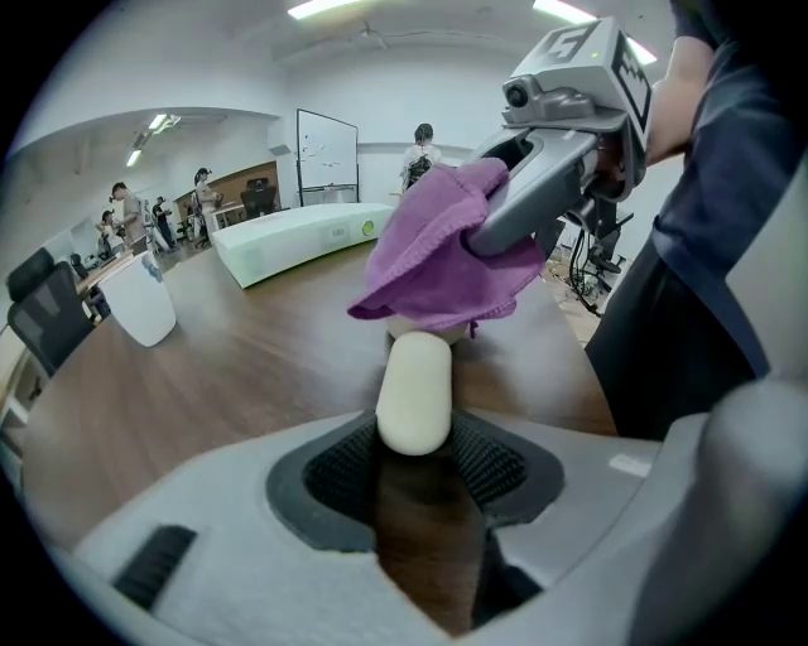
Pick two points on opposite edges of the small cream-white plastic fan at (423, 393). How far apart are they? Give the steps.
True span ≈ 4.0 cm
Edges: (379, 393), (451, 393)
Apparent span = 451 - 379 = 72 px
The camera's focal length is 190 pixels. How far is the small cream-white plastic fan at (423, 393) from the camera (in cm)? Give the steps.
Depth = focal length * true span / apparent span = 190 * 4.0 / 72 = 10.6 cm
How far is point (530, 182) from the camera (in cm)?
7.5
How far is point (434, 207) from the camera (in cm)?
8.6
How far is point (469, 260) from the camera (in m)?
0.103
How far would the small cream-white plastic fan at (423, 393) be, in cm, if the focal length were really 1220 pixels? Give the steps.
Depth = focal length * true span / apparent span = 1220 * 4.0 / 72 = 67.8 cm
